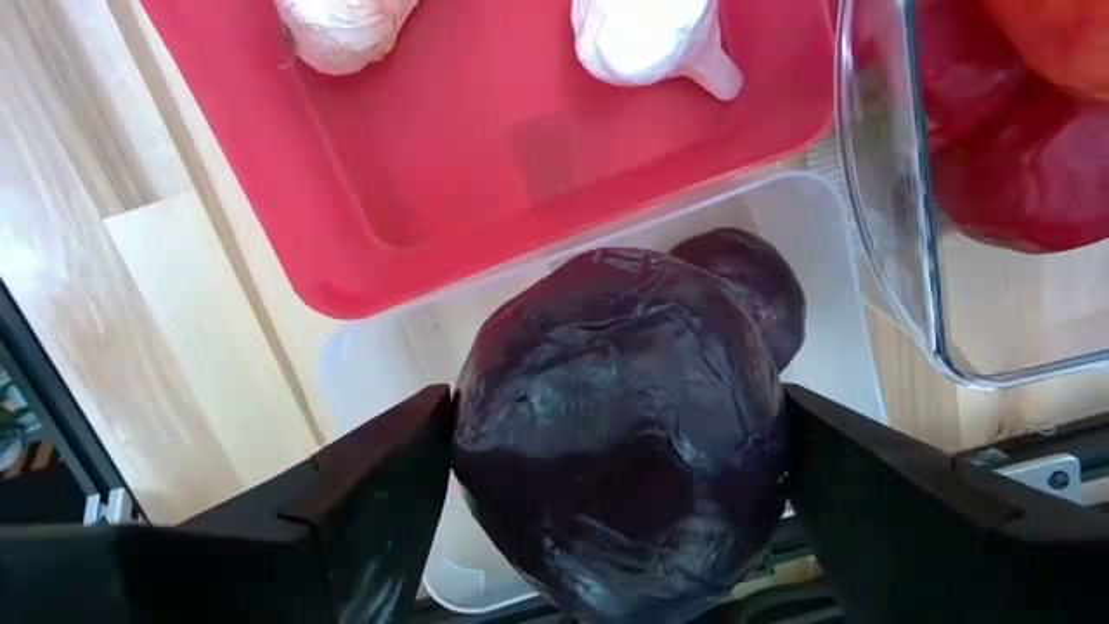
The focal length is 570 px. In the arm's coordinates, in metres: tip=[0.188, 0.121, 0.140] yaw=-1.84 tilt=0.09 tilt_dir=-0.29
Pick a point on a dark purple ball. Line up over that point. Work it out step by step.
Dark purple ball: pixel (617, 416)
Where the gripper would land: (616, 413)
Offset right in the picture ≈ -0.003 m
Offset up in the picture ≈ 0.010 m
Picture right, in the arm's axes = (cos(yaw), sin(yaw)) = (cos(-1.84), sin(-1.84)) = (-0.266, -0.964)
Picture up, in the arm's axes = (-sin(yaw), cos(yaw)) = (0.964, -0.266)
Move = offset right × picture right + offset up × picture up = -0.003 × (-0.266, -0.964) + 0.010 × (0.964, -0.266) = (0.010, 0.000) m
New position = tip + move = (0.188, 0.121) + (0.010, 0.000) = (0.198, 0.121) m
Distance to move = √(0.010² + 0.000²) = 0.010 m
Lined up before the move (within 0.02 m)? 0.010 < 0.02, so yes
